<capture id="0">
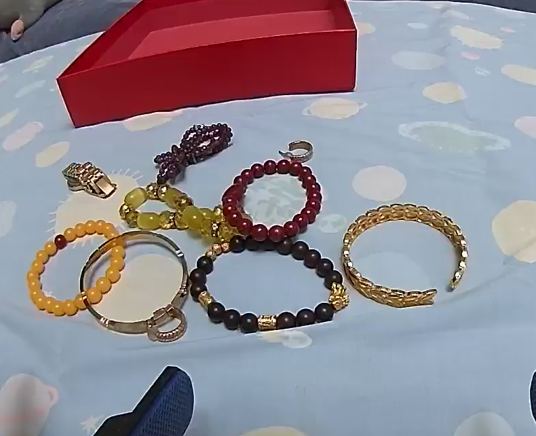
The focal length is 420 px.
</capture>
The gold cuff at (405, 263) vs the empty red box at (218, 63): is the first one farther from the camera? no
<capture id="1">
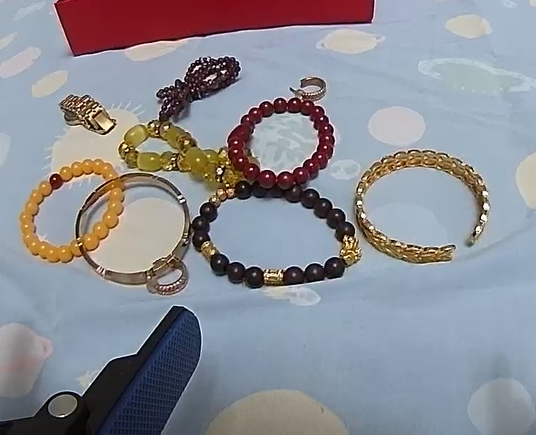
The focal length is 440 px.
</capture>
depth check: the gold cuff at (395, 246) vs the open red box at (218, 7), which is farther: the open red box
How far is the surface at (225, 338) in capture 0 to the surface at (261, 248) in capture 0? 52 mm
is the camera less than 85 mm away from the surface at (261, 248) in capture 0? no
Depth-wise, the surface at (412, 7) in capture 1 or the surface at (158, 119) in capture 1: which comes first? the surface at (158, 119) in capture 1
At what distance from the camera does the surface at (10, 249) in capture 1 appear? 208 mm
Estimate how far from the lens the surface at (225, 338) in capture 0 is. 170 mm
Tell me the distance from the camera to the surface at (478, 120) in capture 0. 265 mm
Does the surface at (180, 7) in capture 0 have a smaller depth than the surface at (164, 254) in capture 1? no
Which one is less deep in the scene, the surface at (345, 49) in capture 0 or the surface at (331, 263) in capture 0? the surface at (331, 263) in capture 0
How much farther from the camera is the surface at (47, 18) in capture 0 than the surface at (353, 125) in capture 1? 775 mm
